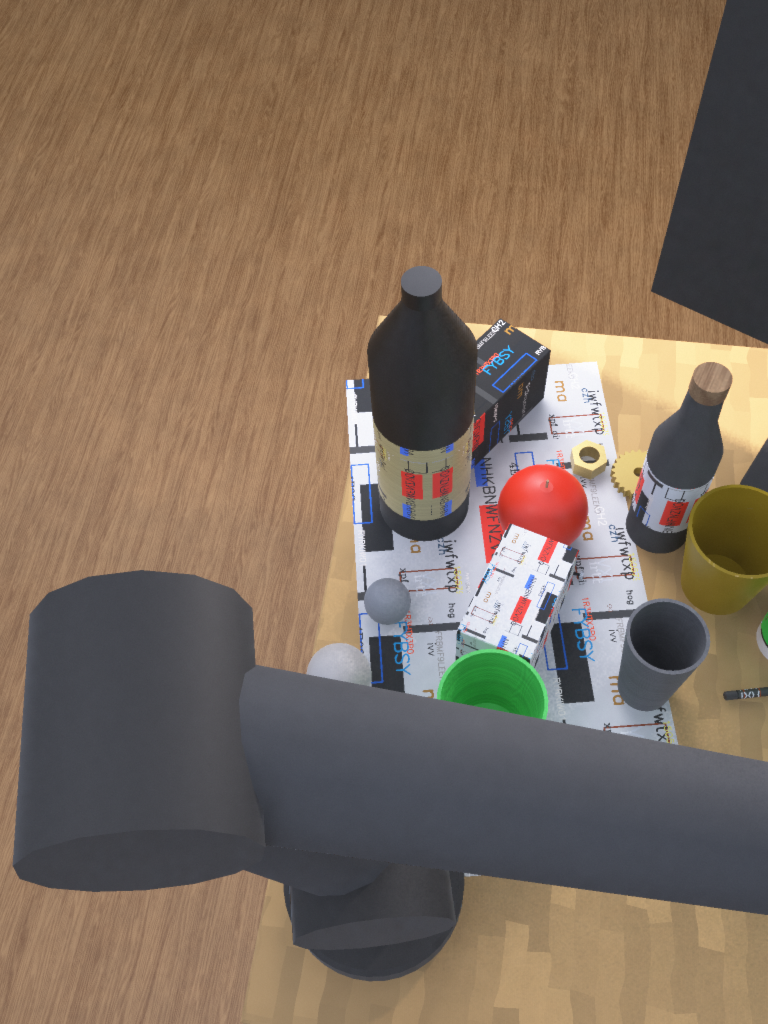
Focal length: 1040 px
### The cup at column 730, row 545 is less than 170 centimeters from camera, true? Return a boolean.
true

### nearer the camera? the bottle at column 423, row 410 or the surface at column 153, row 1000
the bottle at column 423, row 410

### Is the ball at column 387, row 601 nearer than 70 centimeters to the camera or not? Return a boolean.
false

### In this picture, how far from the camera is the surface at column 227, row 308? No need to be exact.
219 centimeters

### What depth does the camera see the box at column 518, row 596 at? No need to be exact.
88 centimeters

